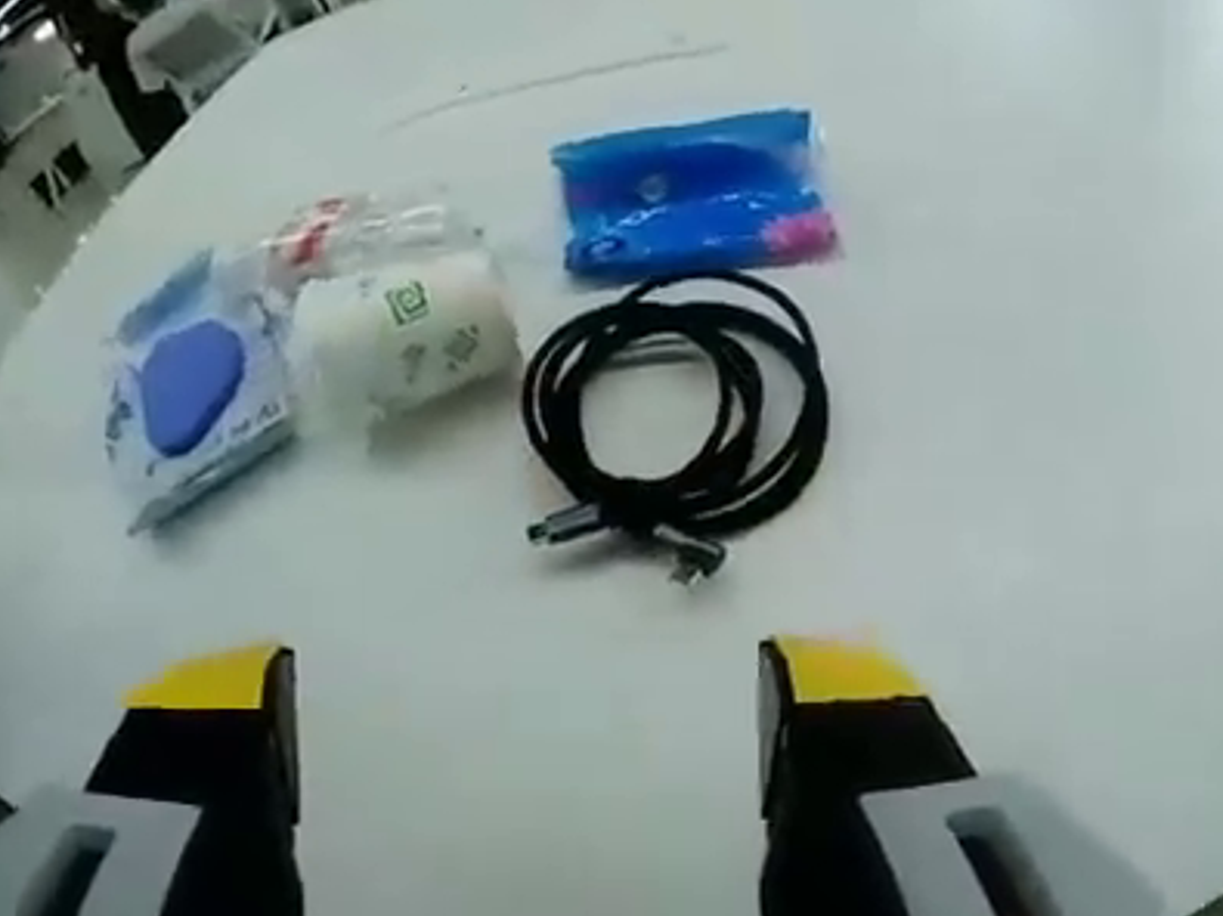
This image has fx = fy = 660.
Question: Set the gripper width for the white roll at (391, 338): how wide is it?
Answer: 5.8cm

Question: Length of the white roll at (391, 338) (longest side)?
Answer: 8.8cm

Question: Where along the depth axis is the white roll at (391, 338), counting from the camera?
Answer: 25.1cm

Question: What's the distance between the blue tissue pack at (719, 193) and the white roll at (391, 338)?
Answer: 17.0cm

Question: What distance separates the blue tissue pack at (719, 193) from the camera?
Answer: 29.7cm

